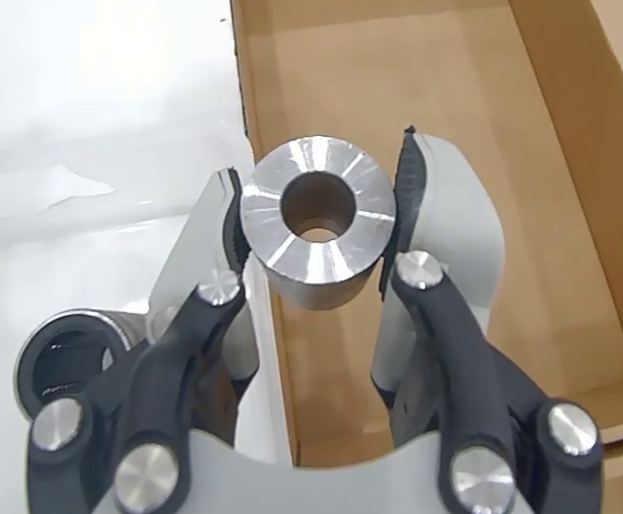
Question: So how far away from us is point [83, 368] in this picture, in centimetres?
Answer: Approximately 22.3 cm.

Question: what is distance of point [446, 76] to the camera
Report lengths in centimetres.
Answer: Depth: 28.7 cm.

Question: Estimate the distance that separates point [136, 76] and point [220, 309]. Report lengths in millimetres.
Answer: 267 mm or so.

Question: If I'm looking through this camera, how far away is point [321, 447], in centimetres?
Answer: Depth: 25.3 cm.

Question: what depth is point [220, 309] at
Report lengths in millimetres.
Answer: About 87 mm from the camera.

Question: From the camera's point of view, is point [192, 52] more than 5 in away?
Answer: yes

